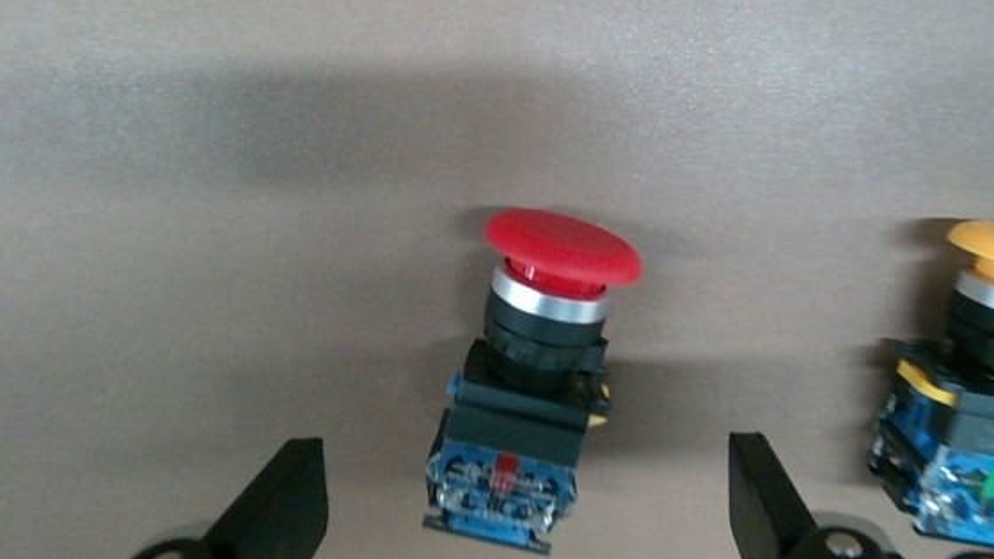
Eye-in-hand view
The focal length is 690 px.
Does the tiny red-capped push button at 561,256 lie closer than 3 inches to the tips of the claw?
Yes.

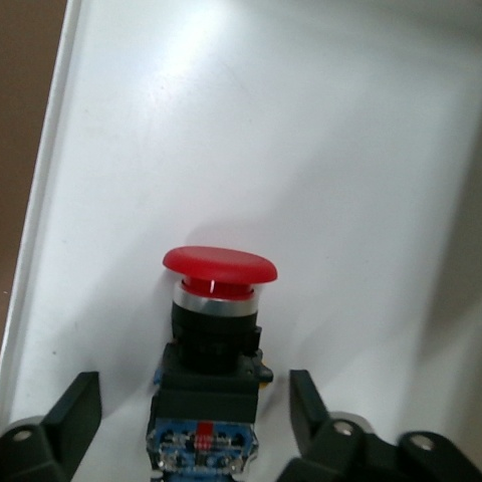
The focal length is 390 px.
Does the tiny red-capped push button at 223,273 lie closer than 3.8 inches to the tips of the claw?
Yes.

